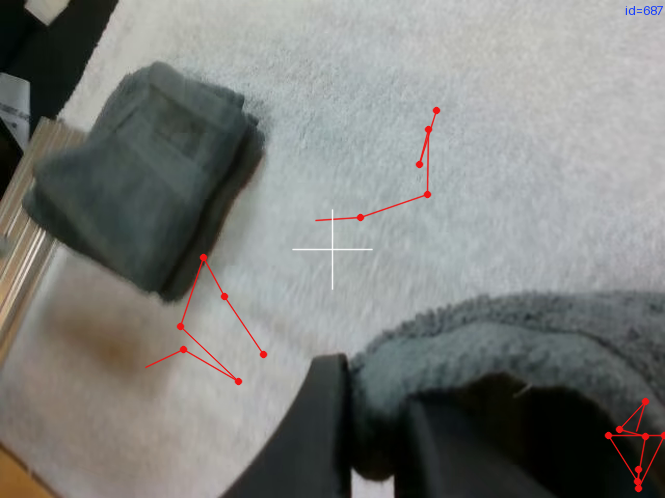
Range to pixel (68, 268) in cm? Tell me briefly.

52.8cm, roughly.

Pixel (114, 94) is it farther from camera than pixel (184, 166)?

yes

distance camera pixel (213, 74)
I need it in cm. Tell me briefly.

51.6cm, roughly.

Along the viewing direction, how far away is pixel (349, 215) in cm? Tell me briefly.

I'd say 42.4cm.

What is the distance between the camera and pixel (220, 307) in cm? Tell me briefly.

It's about 45.0cm away.

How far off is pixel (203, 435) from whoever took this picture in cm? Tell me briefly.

Maybe 42.8cm.

